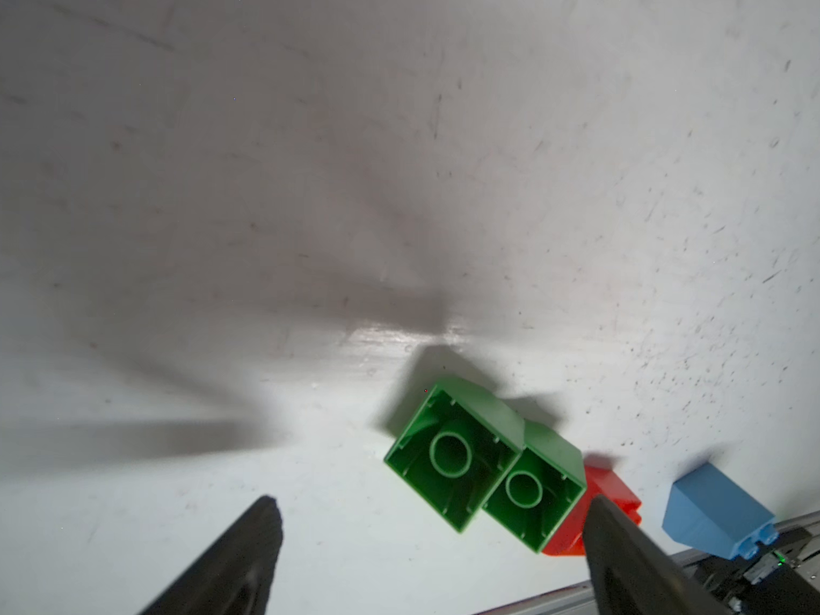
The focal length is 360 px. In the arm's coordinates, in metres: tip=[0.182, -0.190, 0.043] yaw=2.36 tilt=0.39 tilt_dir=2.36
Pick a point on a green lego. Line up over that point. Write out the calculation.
Green lego: pixel (455, 453)
Spot straight below the gripper: (395, 439)
Offset right in the image ~ 0.017 m
Offset up in the image ~ -0.004 m
Image right, in the arm's axes = (cos(yaw), sin(yaw)) = (cos(2.36), sin(2.36)) = (-0.710, 0.704)
Image up, in the arm's axes = (-sin(yaw), cos(yaw)) = (-0.704, -0.710)
Move = offset right * image right + offset up * image up = 0.017 * (-0.710, 0.704) + (-0.004) * (-0.704, -0.710) = (-0.009, 0.015) m
Goal = tip + move = (0.182, -0.190) + (-0.009, 0.015) = (0.173, -0.175) m
Length of the move = sqrt((-0.009)**2 + 0.015**2) = 0.017 m
Lined up before the move (within 0.02 m)? 0.017 < 0.02, so yes
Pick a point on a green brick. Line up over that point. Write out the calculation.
Green brick: pixel (530, 504)
Spot straight below the gripper: (395, 439)
Offset right in the image ~ 0.045 m
Offset up in the image ~ -0.033 m
Image right, in the arm's axes = (cos(yaw), sin(yaw)) = (cos(2.36), sin(2.36)) = (-0.710, 0.704)
Image up, in the arm's axes = (-sin(yaw), cos(yaw)) = (-0.704, -0.710)
Move = offset right * image right + offset up * image up = 0.045 * (-0.710, 0.704) + (-0.033) * (-0.704, -0.710) = (-0.009, 0.055) m
Goal = tip + move = (0.182, -0.190) + (-0.009, 0.055) = (0.173, -0.135) m
Length of the move = sqrt((-0.009)**2 + 0.055**2) = 0.056 m
Lined up before the move (within 0.02 m)? 0.056 >= 0.02, so no
